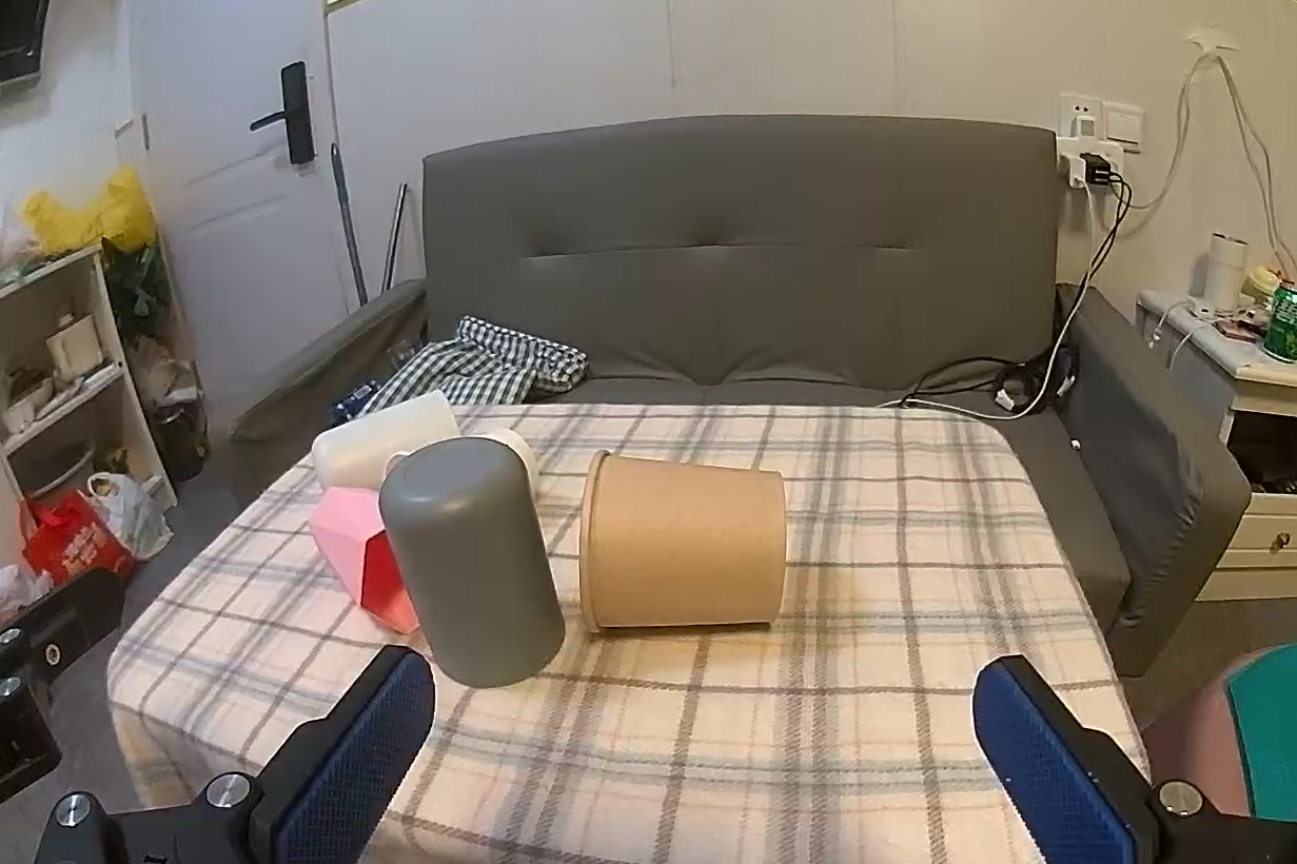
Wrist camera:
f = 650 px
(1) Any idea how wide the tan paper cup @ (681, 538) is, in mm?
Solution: 88 millimeters
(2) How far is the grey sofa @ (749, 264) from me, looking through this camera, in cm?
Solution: 103.9 centimeters
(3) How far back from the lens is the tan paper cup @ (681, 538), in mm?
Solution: 277 millimeters
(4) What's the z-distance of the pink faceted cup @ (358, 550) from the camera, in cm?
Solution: 29.1 centimeters
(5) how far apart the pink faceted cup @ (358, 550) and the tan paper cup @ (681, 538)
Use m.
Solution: 0.165 meters
